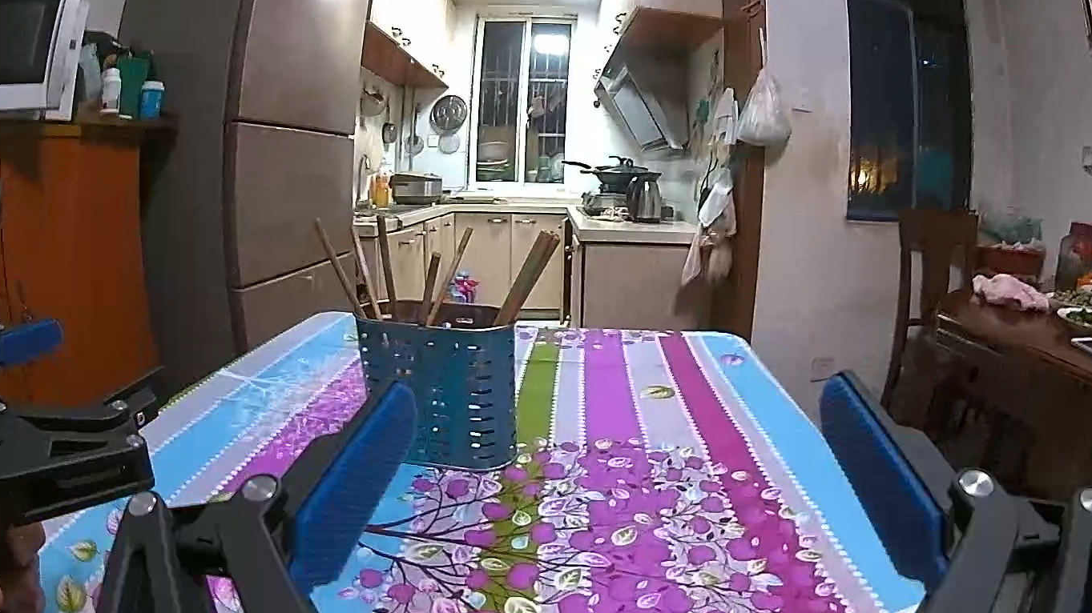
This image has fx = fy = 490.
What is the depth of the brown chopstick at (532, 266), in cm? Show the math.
Real size: about 9.6 cm
Endpoints: (498, 326), (553, 231)
Size in pixels = sqrt((553 - 498)^2 + (326 - 231)^2) = 110 px
Distance from the camera = focal length * real size / size in pixels = 490 * 9.6 / 110 = 42.8 cm
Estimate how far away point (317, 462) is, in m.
0.073
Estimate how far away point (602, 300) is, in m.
1.891
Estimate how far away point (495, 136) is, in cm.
368.6
